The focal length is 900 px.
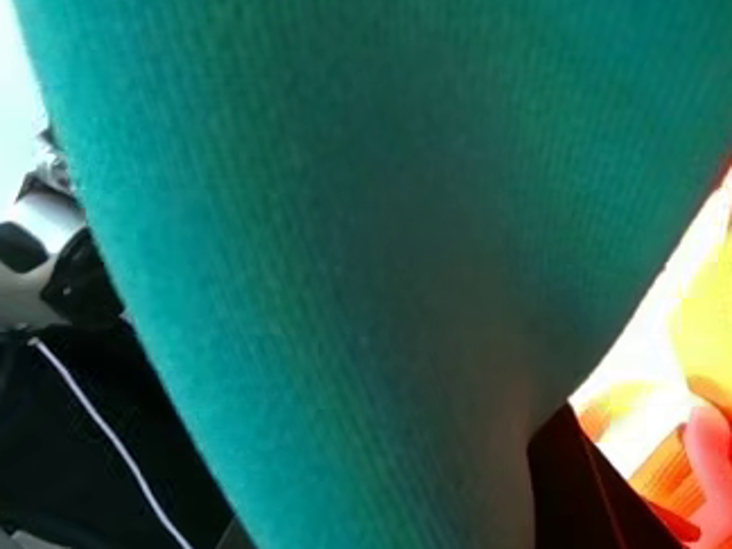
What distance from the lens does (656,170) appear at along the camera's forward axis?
65 mm

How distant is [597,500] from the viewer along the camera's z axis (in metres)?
0.068

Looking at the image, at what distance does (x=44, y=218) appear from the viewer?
0.440m

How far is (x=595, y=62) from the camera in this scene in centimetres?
5.9

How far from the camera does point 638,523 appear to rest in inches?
2.66

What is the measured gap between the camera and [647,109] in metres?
0.062

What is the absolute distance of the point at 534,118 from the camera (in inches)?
2.32

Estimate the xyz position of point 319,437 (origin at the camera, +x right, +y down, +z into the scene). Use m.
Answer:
(-0.003, 0.010, 0.052)

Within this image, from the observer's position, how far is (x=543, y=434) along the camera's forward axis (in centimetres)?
7.2

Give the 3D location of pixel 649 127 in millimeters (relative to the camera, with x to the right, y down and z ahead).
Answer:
(20, -10, 63)

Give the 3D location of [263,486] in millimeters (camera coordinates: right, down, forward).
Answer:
(-6, 13, 53)

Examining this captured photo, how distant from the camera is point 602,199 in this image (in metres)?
0.065
